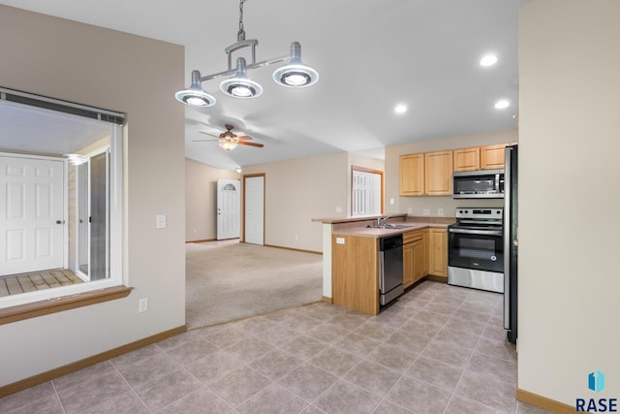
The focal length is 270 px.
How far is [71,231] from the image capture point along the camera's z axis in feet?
8.55

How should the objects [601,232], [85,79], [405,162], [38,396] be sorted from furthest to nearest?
[405,162] > [85,79] > [38,396] > [601,232]

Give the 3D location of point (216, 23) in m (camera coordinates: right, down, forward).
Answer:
(-0.79, -1.54, 2.31)

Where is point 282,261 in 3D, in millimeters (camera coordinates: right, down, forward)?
(-596, 1171, 5922)

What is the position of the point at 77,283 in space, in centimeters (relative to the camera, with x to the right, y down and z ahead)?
(-186, 61, 219)

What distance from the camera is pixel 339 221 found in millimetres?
3518

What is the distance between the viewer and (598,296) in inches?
59.7

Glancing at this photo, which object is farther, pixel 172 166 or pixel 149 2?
pixel 172 166

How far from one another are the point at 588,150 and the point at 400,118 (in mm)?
3026

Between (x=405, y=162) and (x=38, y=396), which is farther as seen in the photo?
(x=405, y=162)

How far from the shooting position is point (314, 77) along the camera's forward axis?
167 centimetres

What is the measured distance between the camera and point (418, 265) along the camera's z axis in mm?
4145

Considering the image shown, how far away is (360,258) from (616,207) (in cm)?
209

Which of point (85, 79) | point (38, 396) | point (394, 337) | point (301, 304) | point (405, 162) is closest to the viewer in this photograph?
point (38, 396)

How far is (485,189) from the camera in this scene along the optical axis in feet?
13.5

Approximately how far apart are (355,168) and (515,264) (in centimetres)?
452

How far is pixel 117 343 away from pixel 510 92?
16.0ft

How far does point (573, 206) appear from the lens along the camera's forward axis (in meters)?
1.58

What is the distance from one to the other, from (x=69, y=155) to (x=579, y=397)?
13.6 ft

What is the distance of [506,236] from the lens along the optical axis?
2375 millimetres

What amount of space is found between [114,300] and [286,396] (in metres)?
1.59

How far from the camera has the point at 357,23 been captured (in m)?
2.39
